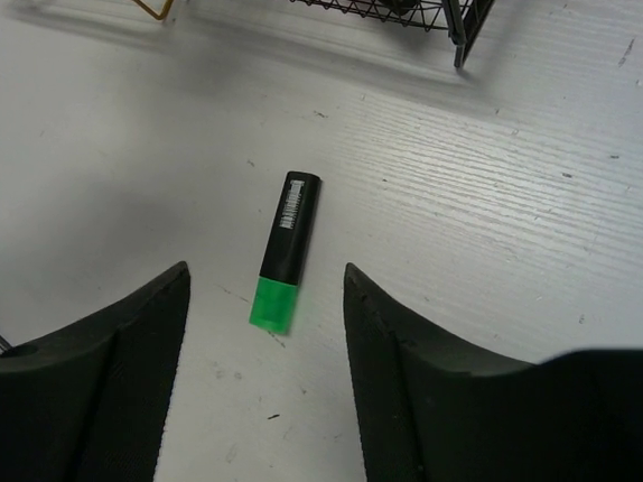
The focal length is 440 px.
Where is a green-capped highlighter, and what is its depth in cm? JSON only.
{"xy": [290, 242], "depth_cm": 28.3}
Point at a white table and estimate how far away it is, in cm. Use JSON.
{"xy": [509, 240], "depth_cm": 23.6}
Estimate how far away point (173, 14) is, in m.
0.383
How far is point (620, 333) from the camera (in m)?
0.208
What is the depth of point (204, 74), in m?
0.356
